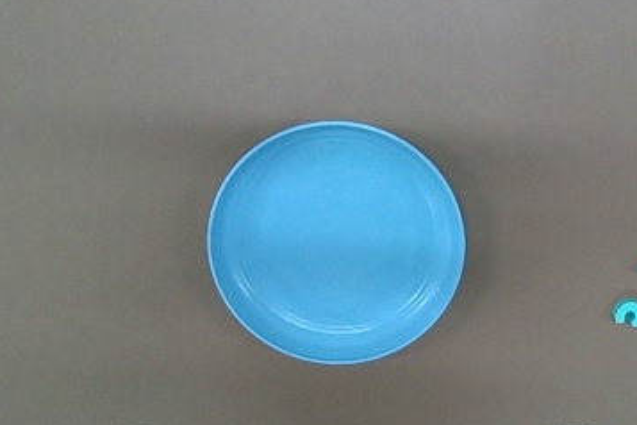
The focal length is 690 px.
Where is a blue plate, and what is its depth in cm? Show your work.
Location: (334, 236)
Edge pixels: (247, 154), (425, 332)
Apparent size = √((425 − 247)² + (332 − 154)²) = 252 px
Real size ≈ 19.7 cm
Distance from the camera = focal length × real size / apparent size = 690 × 19.7 / 252 = 53.9 cm
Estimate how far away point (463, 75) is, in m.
0.529
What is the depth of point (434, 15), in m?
0.517
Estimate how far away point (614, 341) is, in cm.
58.8
